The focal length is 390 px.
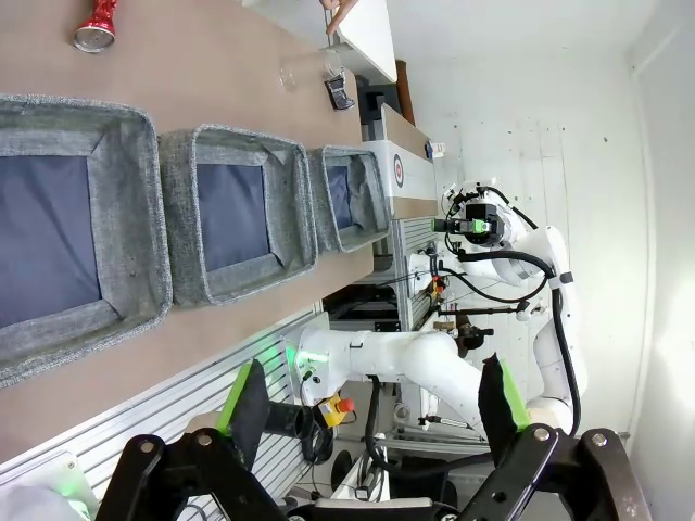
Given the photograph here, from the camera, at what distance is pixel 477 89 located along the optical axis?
323.3cm

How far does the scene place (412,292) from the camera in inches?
82.77

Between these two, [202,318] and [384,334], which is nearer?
[202,318]

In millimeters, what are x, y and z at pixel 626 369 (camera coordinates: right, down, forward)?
(2708, 1009, 3115)

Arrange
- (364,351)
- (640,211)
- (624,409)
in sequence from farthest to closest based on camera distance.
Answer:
1. (624,409)
2. (640,211)
3. (364,351)

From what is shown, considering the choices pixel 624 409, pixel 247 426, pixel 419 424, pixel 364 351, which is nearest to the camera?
pixel 247 426

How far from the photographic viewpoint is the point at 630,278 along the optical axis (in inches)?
117.03

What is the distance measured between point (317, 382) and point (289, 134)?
626 mm

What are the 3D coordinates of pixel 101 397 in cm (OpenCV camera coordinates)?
(-27.7, 14.6, 36.1)

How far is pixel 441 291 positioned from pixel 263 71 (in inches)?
82.56

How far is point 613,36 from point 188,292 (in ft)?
11.613

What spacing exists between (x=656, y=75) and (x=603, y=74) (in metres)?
0.653

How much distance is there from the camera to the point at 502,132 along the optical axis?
10.606 feet

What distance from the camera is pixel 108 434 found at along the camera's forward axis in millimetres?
488

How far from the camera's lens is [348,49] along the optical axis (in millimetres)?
1216

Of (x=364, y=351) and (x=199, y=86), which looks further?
(x=364, y=351)

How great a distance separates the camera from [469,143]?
3.378m

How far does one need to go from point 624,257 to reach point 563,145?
3.806 feet

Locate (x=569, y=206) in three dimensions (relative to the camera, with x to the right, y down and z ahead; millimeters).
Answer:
(1950, -536, 3111)

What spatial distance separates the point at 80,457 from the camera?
1.422 feet

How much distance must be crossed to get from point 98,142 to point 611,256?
147.75 inches

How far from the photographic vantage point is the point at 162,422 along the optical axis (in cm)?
59.2

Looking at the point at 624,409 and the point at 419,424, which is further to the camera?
the point at 624,409
